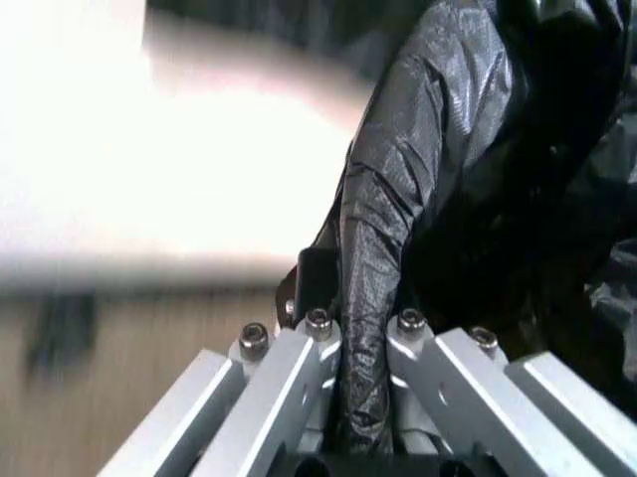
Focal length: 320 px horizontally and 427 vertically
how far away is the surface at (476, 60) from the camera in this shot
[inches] Its depth is about 5.0in.
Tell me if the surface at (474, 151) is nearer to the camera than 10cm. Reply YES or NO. NO
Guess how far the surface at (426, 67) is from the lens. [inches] That's 4.8in.
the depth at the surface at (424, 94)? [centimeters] It's about 11.9cm away.
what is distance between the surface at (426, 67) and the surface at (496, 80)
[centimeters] About 3.2cm apart.
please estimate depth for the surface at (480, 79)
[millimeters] I'd say 126mm.
